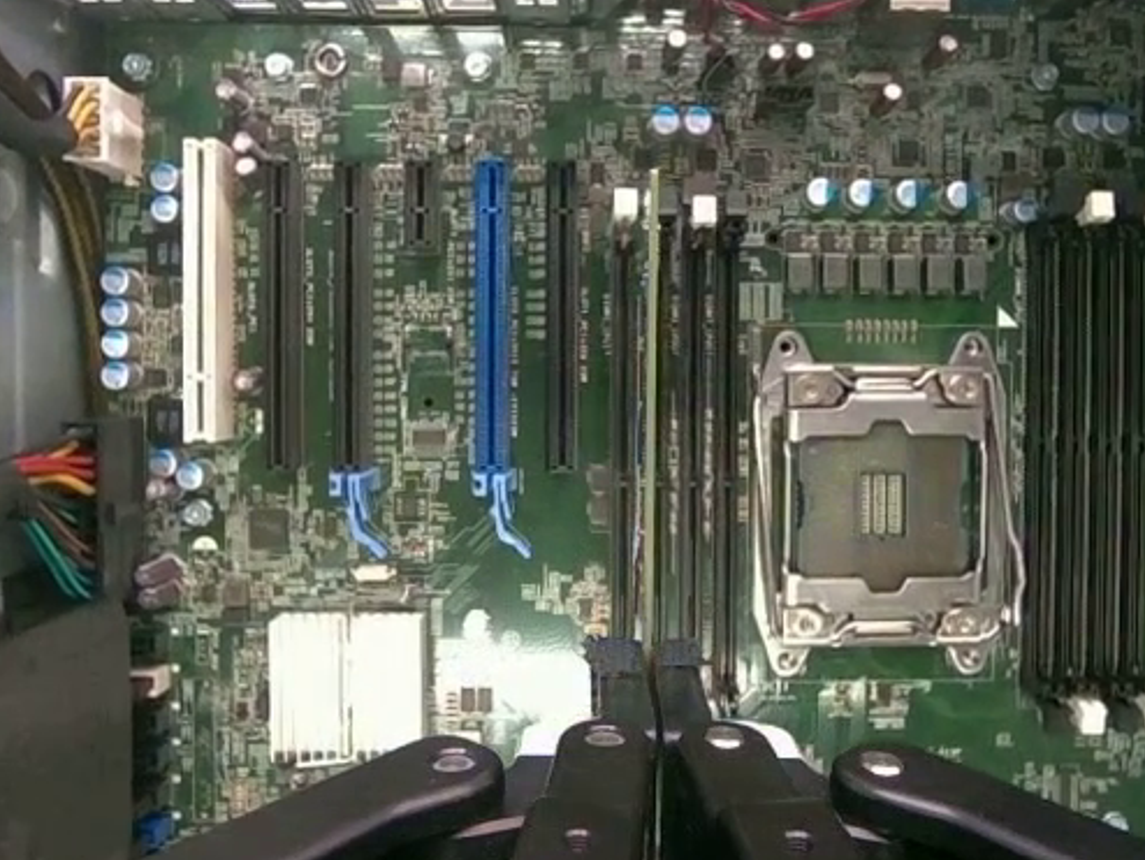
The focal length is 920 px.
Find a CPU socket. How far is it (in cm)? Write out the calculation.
Location: (884, 536)
Edges: (886, 368), (889, 646)
Apparent span = sqrt((889 - 886)**2 + (646 - 368)**2) = 278 px
True span ~ 8.3 cm
Distance = focal length * true span / apparent span = 920 * 8.3 / 278 = 27.5 cm
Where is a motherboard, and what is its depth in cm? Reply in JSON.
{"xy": [499, 332], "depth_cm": 26.6}
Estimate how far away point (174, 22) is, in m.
0.267
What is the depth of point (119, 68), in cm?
26.8
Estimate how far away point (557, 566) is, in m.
0.273
